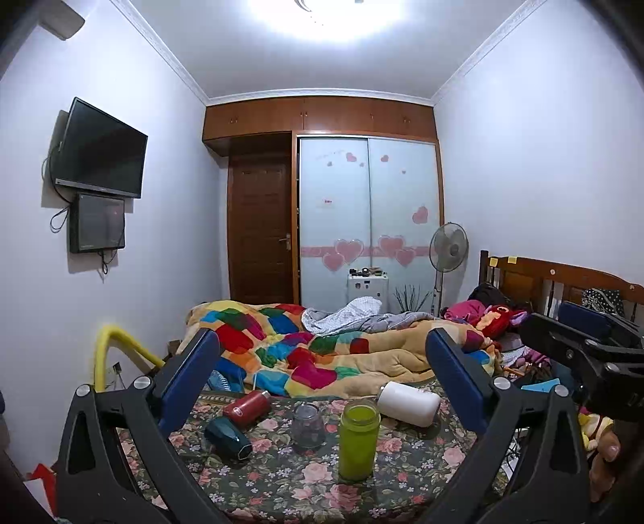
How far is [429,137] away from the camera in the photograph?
224.9cm

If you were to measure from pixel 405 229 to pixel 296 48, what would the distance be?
1962 millimetres

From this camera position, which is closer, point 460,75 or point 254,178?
point 460,75

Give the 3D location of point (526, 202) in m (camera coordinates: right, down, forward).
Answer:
(1.257, -0.354, 1.114)

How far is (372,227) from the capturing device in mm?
2358

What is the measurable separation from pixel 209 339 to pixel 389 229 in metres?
2.39

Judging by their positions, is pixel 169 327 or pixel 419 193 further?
pixel 419 193

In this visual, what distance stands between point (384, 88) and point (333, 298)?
2238 mm

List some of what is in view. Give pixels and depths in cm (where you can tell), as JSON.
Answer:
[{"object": "tabletop", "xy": [403, 472]}, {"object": "smooth white cup", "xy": [409, 403], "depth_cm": 43.6}, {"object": "red metal bottle", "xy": [246, 407], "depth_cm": 46.4}, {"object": "dark teal faceted bottle", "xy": [228, 437], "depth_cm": 35.6}, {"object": "small clear glass cup", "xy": [308, 423]}]

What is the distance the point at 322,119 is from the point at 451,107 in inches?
51.52

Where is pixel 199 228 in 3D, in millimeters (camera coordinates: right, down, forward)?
(-1276, -323, 2325)

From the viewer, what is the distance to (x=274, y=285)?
2.99 m

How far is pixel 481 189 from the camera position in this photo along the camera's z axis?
1.62 metres

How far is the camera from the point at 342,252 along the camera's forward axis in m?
2.38

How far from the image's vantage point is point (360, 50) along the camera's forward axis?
1.45m

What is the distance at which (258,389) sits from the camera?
73.4 centimetres

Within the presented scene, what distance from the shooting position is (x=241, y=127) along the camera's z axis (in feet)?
7.18

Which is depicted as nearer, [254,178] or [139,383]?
[139,383]
